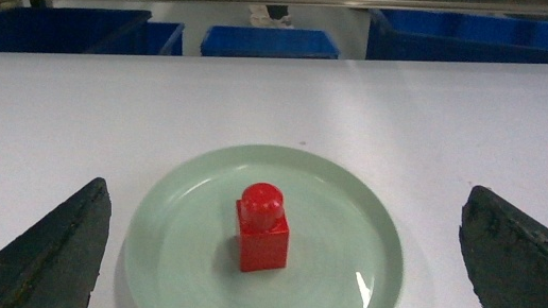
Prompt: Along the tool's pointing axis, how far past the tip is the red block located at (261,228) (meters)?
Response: About 0.112 meters, forward only.

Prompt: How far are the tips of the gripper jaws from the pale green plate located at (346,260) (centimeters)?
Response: 21.5 centimeters away.

